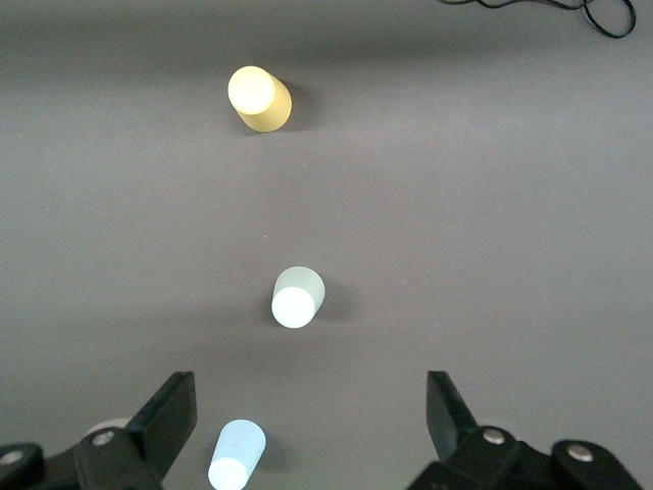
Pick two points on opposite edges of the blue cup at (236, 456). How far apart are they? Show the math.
Physical size: about 7.0 cm
Edge pixels: (214, 448), (257, 464)
Size in pixels = sqrt((257 - 214)^2 + (464 - 448)^2) = 46 px
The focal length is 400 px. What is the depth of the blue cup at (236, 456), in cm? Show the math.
Depth = focal length * physical size / size in pixels = 400 * 7.0 / 46 = 60.9 cm
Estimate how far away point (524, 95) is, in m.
0.547
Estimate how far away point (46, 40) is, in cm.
55.4
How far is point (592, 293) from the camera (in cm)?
58.9
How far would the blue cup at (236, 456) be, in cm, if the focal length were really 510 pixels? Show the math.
Depth = focal length * physical size / size in pixels = 510 * 7.0 / 46 = 77.6 cm
